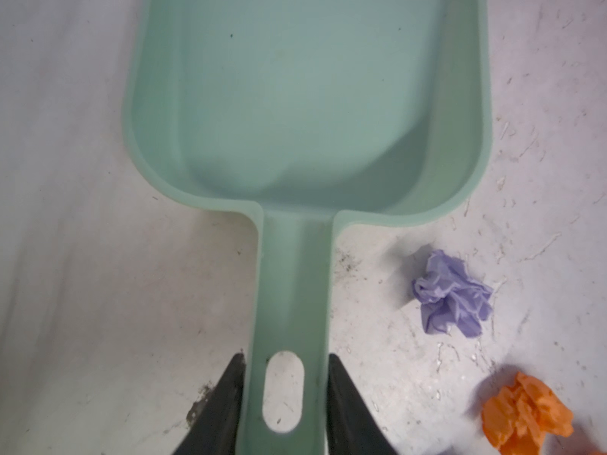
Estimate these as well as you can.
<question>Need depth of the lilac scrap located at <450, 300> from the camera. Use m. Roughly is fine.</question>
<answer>Depth: 0.11 meters.</answer>
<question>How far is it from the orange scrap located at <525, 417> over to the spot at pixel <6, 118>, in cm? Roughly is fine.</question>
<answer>They're about 27 centimeters apart.</answer>
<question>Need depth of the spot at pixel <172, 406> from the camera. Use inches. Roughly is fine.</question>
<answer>5 inches.</answer>
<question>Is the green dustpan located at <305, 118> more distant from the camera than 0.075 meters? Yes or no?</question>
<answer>yes</answer>
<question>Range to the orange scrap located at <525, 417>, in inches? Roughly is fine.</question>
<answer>That's 5 inches.</answer>
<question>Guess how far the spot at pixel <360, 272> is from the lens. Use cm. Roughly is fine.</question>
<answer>Its depth is about 12 centimeters.</answer>
